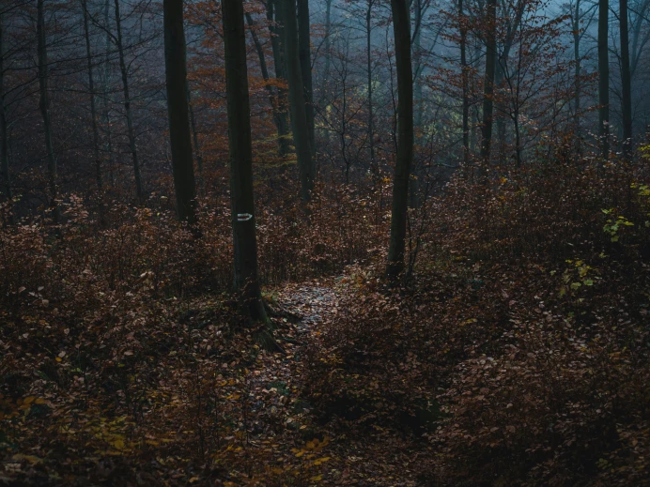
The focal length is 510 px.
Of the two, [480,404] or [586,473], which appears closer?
[586,473]

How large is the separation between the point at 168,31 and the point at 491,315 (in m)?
6.57

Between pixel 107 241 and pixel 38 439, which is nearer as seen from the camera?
pixel 38 439

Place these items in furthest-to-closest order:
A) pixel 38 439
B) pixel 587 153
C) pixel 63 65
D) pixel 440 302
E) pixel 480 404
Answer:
pixel 63 65 > pixel 587 153 > pixel 440 302 > pixel 480 404 > pixel 38 439

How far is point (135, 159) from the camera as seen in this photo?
14321mm

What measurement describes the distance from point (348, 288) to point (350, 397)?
9.61 ft

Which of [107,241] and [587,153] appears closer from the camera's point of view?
[107,241]

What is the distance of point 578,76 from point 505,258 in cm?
714

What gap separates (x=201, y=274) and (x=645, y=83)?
41208mm

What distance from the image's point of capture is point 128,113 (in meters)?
14.2

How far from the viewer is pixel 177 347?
17.2 ft

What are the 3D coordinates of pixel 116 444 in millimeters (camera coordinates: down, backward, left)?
(1130, -2817, 1170)

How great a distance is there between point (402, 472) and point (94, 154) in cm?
1890

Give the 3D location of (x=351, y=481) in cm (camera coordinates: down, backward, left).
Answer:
(186, -395, -21)

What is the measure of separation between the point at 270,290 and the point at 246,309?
1.86 meters

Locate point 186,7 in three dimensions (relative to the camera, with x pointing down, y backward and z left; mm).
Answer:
(-7105, -15149, 4178)

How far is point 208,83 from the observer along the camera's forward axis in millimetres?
15927

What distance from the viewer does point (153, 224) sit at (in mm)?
8709

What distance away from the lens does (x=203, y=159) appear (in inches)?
676

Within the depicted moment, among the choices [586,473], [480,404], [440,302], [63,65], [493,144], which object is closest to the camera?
[586,473]

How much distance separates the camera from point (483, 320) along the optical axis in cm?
664

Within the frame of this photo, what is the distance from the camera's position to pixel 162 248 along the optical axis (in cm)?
732

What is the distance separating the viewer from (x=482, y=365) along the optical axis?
16.0 ft
